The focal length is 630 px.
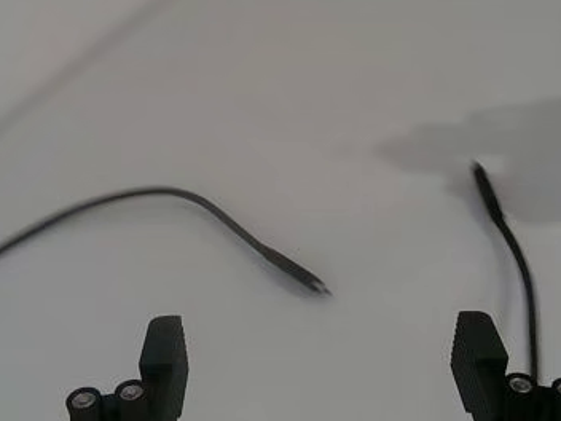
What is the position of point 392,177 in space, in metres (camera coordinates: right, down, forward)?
(0.067, -0.019, 0.376)

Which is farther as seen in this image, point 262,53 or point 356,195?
point 262,53

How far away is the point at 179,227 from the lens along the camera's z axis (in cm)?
35.9

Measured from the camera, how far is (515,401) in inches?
5.53

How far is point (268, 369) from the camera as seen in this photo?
0.284 metres

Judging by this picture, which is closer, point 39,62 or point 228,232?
point 228,232

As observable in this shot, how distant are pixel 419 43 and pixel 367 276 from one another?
0.787 feet

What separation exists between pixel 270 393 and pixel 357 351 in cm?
4.5

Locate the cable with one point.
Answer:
(521, 263)

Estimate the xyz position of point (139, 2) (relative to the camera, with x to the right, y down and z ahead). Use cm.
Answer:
(-13.1, -19.2, 60.8)

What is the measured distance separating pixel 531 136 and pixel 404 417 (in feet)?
0.678

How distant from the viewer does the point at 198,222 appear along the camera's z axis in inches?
14.21

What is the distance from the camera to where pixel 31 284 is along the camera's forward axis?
1.116 feet

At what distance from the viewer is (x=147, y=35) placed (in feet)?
1.758

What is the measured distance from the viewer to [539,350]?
0.272 m

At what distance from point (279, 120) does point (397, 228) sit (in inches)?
4.95

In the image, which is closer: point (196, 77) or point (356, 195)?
point (356, 195)

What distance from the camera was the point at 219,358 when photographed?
0.291 m
